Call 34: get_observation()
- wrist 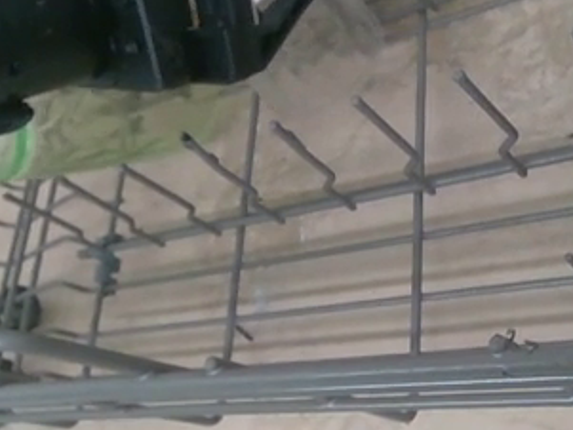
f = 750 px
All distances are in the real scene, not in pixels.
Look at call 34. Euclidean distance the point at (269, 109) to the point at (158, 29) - 22 cm
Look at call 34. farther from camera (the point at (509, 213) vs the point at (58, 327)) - the point at (58, 327)
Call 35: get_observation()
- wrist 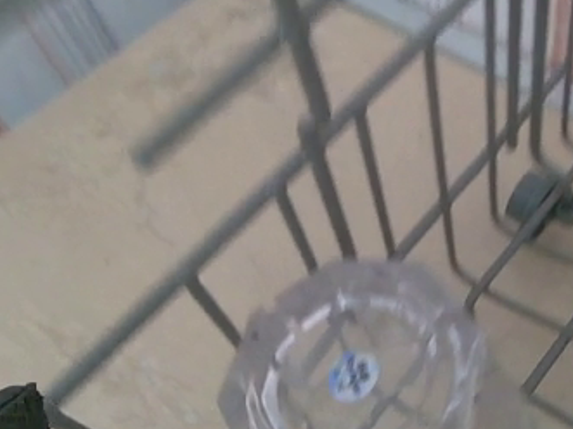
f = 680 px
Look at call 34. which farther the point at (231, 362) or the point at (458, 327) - the point at (231, 362)
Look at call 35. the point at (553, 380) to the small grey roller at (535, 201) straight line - 8 cm
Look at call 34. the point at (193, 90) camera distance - 45 cm
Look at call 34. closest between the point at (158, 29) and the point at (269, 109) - the point at (158, 29)
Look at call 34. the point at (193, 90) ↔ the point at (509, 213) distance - 21 cm
